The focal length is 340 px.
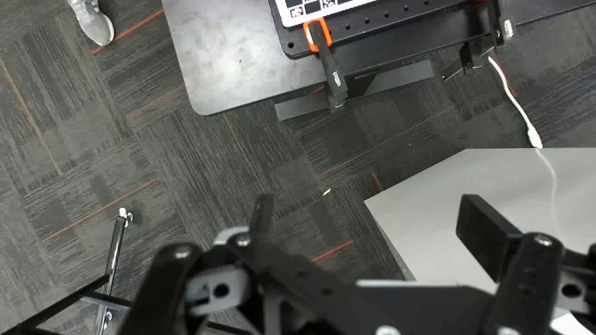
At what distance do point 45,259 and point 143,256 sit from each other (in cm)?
41.3

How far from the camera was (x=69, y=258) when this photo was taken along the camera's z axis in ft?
4.497

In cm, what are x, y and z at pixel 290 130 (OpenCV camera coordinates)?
(-3.7, -14.3, 127.2)

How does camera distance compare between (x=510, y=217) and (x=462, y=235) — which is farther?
(x=510, y=217)

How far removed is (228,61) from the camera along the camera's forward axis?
448 millimetres

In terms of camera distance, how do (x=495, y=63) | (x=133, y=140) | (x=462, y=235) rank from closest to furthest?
(x=462, y=235), (x=495, y=63), (x=133, y=140)

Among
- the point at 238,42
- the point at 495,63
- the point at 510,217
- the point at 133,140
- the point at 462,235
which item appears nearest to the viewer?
the point at 462,235

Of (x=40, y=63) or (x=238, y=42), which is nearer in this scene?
(x=238, y=42)

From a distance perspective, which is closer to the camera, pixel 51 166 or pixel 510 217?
pixel 510 217

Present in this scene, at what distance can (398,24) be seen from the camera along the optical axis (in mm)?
416

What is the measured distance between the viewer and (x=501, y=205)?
61.6 centimetres

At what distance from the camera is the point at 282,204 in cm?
128.5

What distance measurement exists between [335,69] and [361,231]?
3.111 ft

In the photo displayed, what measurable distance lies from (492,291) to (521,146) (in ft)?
3.190

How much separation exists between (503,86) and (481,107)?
102mm

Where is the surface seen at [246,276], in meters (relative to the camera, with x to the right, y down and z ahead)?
(-0.017, 0.034, 0.108)

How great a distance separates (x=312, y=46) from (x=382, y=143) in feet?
2.859

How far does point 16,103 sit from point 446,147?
65.68 inches

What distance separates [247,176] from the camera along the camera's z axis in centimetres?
129.5

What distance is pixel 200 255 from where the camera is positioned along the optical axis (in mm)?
109

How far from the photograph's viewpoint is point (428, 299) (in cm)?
9.0

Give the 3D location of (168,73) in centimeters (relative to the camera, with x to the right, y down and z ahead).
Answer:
(-50.5, -36.5, 130.7)

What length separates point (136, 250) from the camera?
1344 mm
